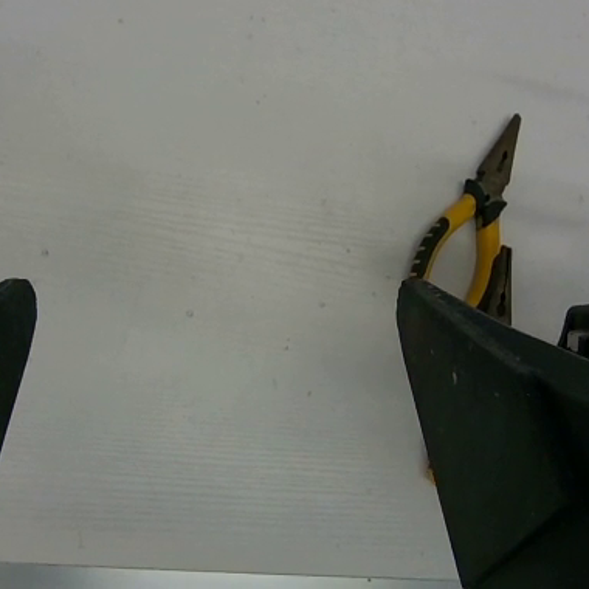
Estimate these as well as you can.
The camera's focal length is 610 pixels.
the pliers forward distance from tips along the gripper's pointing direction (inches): 7.6
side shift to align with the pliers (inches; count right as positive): +6.8
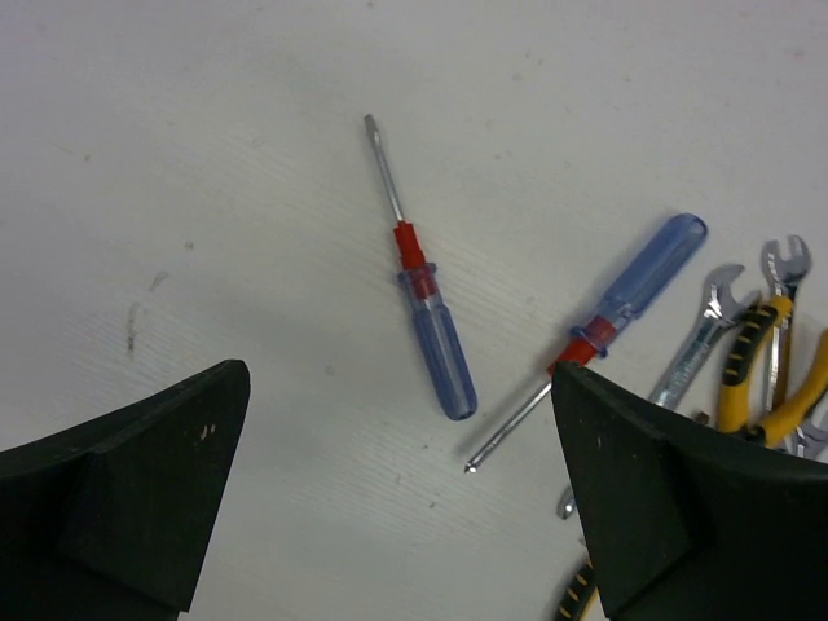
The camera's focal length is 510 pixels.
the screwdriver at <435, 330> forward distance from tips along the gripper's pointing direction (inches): 2.8
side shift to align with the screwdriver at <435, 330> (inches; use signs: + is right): +0.6
